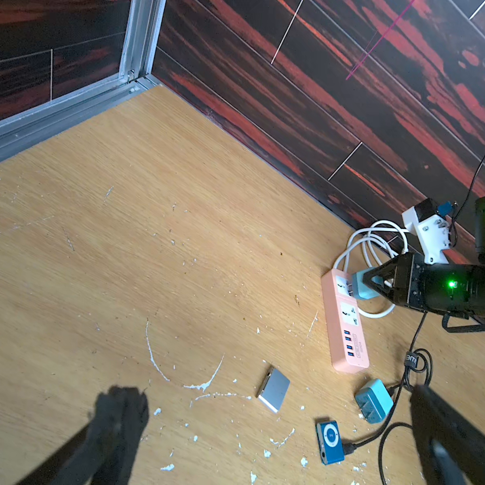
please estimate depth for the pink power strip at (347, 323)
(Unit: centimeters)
42.9 centimeters
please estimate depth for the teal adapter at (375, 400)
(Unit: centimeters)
38.2 centimeters
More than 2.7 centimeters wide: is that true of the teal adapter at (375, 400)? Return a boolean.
true
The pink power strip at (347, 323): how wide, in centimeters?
5.7 centimeters
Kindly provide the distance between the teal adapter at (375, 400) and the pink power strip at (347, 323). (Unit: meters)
0.104 meters
